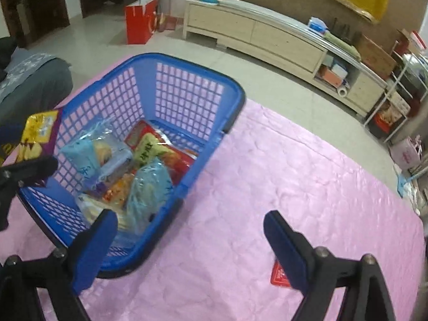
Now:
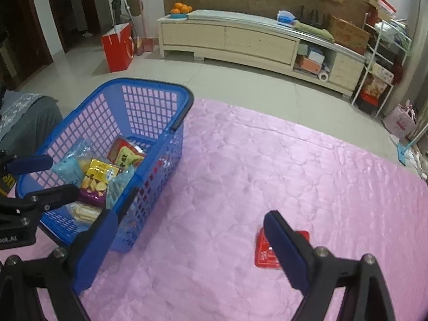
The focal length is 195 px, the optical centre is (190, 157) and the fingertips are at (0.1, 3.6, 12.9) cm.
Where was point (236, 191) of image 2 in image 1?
[262, 203]
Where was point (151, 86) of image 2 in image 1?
[193, 70]
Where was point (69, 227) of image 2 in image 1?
[75, 224]
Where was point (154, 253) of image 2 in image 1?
[169, 260]
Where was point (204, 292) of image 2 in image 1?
[216, 303]
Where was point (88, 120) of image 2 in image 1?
[110, 95]
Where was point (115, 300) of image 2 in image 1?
[120, 305]
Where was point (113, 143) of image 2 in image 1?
[134, 126]
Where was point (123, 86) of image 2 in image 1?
[158, 63]
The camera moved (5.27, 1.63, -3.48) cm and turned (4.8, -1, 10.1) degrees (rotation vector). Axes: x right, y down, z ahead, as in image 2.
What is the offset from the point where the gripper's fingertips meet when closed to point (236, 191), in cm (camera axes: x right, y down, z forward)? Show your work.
Same point in image 1: (262, 203)
Lens distortion: too large to triangulate
Estimated depth ≈ 30.3 cm
Right of the camera ≈ 7.4 cm
Down from the camera ≈ 5.4 cm
Offset = (right, down, depth) − fingertips = (7.4, 5.4, 30.3) − (0.1, 3.6, 12.9) = (7.3, 1.8, 17.4) cm
Would closing now pinch that exact spot? no
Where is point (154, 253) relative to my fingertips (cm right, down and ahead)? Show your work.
Same point in image 1: (169, 260)
Lens distortion: too large to triangulate
Estimated depth ≈ 24.6 cm
Right of the camera ≈ -5.0 cm
Down from the camera ≈ 13.5 cm
Offset = (right, down, depth) − fingertips = (-5.0, 13.5, 24.6) − (0.1, 3.6, 12.9) = (-5.1, 9.9, 11.7) cm
Would closing now pinch that exact spot? no
